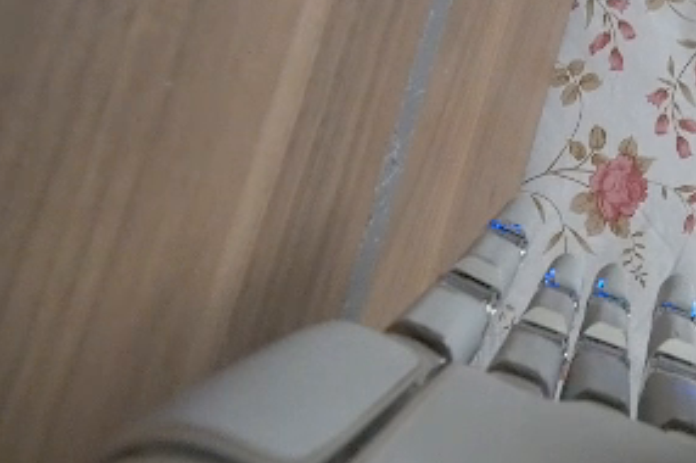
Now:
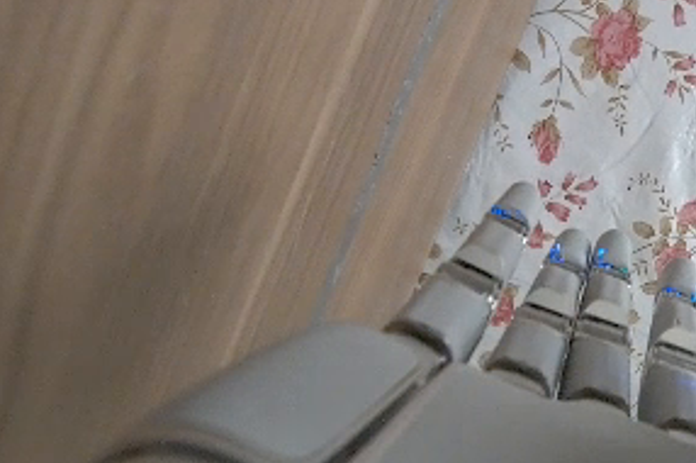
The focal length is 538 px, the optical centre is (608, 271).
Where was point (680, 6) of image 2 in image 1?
[682, 137]
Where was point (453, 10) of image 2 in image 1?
[413, 205]
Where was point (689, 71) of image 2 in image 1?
out of view
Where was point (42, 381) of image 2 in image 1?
out of view
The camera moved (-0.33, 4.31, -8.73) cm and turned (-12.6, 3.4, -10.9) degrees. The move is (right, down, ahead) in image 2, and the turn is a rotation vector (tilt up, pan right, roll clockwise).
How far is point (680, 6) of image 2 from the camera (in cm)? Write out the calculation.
In image 1: (682, 137)
Lens distortion: small, but non-square pixels can throw off triangulation
Depth: about 56.0 cm
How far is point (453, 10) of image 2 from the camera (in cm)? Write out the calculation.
In image 1: (413, 205)
Lens distortion: small, but non-square pixels can throw off triangulation
Depth: about 33.4 cm
